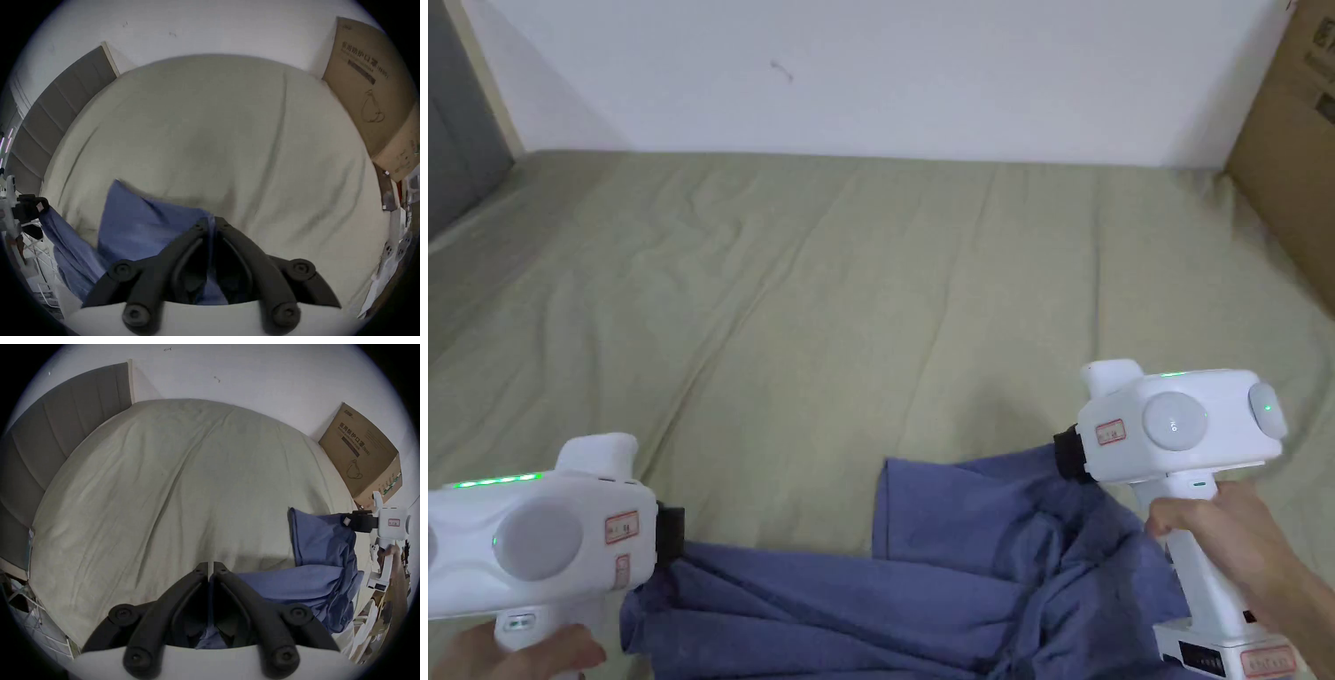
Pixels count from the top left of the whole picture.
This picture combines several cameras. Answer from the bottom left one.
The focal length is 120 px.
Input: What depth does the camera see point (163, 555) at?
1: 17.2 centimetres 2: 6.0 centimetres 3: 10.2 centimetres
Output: 1
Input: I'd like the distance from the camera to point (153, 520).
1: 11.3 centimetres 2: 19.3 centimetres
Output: 2
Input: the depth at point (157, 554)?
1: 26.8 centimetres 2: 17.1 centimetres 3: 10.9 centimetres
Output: 2
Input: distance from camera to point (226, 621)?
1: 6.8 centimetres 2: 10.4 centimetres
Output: 1
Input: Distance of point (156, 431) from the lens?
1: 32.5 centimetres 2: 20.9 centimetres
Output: 1
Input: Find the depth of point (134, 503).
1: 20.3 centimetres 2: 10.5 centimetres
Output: 1
